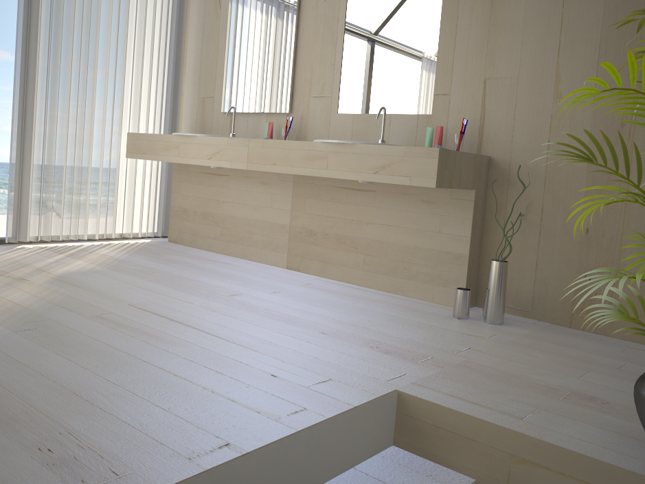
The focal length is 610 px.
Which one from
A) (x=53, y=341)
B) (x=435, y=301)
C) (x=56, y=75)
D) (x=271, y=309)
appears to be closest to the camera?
(x=53, y=341)

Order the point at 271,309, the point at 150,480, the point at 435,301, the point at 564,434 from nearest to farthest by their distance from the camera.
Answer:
the point at 150,480 < the point at 564,434 < the point at 271,309 < the point at 435,301

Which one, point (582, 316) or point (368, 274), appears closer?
point (582, 316)

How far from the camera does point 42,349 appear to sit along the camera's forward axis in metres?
1.96

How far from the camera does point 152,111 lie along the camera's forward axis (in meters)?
4.37

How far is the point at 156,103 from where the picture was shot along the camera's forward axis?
172 inches

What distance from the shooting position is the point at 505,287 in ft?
9.09

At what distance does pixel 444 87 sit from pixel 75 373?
7.54ft

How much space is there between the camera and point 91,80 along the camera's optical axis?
3984 millimetres

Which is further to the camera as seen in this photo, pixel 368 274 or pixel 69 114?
pixel 69 114

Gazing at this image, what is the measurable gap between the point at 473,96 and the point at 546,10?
1.72 feet

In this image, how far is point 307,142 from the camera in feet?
10.2

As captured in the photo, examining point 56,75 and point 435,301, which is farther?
point 56,75

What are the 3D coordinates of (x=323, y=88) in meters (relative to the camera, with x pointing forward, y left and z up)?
(3.71, -0.01, 0.95)

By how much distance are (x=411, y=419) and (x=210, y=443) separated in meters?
0.66

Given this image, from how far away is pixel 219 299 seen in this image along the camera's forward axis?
2.83 meters

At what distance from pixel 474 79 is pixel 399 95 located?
462 millimetres

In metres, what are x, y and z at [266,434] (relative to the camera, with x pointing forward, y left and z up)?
(1.48, 0.13, -0.46)

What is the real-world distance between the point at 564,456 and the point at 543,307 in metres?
1.46

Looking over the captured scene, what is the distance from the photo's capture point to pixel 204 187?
426 cm

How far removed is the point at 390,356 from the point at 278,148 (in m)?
1.49

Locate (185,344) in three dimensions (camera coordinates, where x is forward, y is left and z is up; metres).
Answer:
(2.13, 0.47, -0.35)

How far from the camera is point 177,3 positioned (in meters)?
4.41
